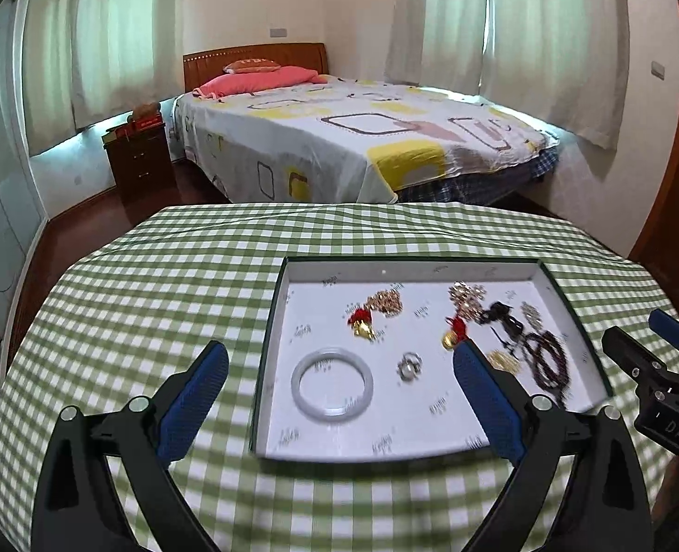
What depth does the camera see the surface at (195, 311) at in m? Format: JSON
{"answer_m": 0.286}
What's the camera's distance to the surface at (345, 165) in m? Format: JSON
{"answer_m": 0.503}
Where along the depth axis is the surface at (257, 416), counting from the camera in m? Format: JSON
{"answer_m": 0.180}
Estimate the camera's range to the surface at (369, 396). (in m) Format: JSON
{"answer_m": 0.217}
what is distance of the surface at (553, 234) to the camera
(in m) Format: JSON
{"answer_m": 0.447}
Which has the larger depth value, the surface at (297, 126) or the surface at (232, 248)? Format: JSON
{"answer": "surface at (297, 126)"}
